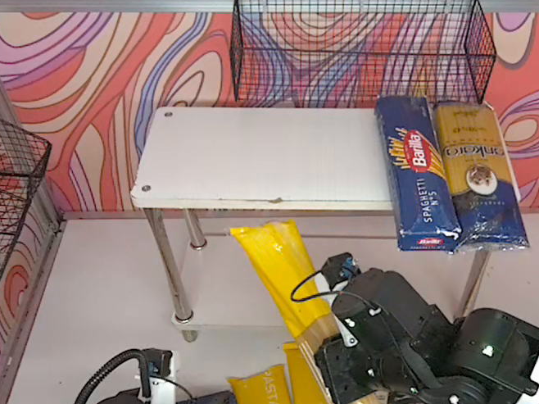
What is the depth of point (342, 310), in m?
0.518
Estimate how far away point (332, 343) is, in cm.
61.2
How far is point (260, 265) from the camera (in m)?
0.725
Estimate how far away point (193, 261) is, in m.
1.102
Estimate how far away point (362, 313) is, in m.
0.502
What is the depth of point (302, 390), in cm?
96.3
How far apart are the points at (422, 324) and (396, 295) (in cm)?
3.9
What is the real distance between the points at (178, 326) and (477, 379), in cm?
63.0
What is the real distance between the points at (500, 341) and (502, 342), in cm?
0.2
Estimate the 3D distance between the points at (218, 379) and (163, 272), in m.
0.213
